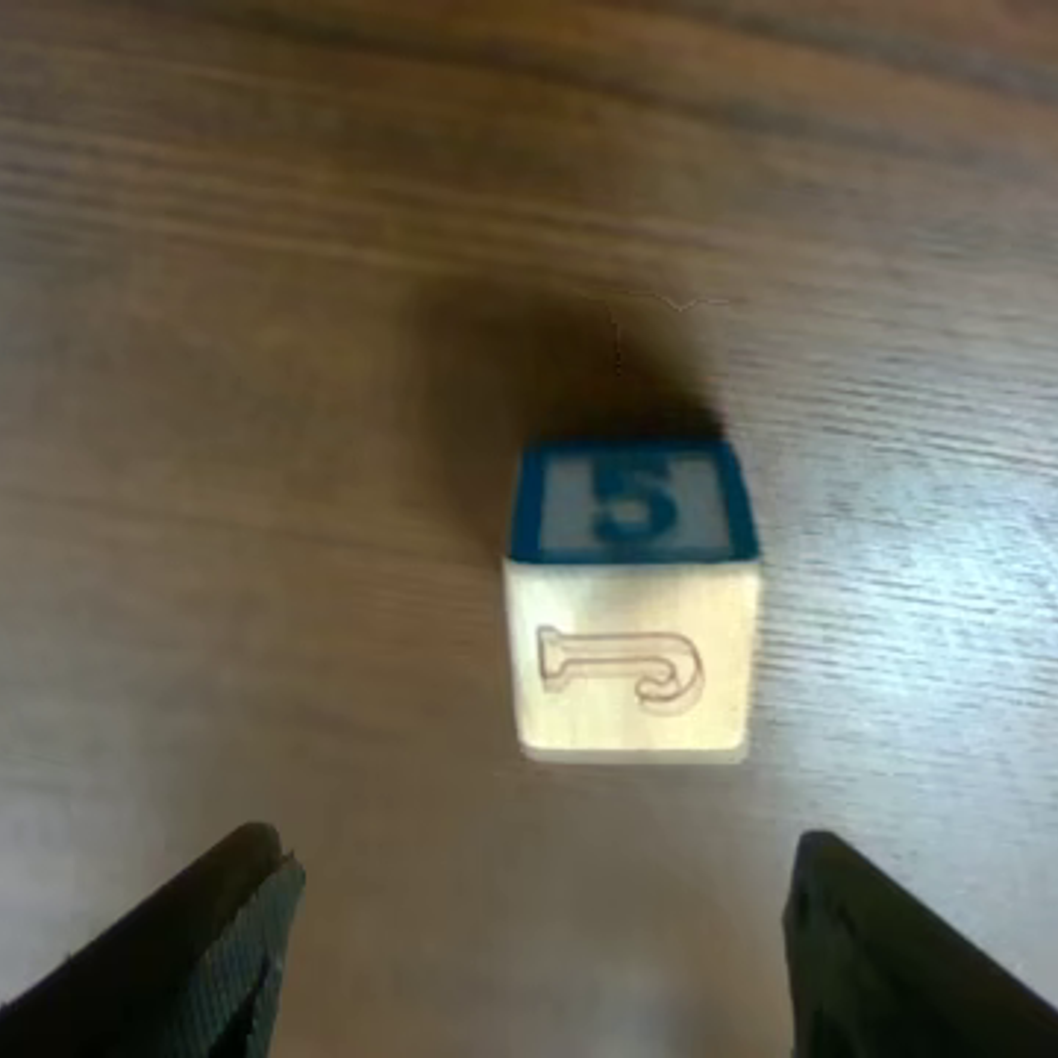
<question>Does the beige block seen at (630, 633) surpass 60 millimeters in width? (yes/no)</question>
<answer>No.</answer>
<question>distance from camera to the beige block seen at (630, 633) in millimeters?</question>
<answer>114 millimeters.</answer>
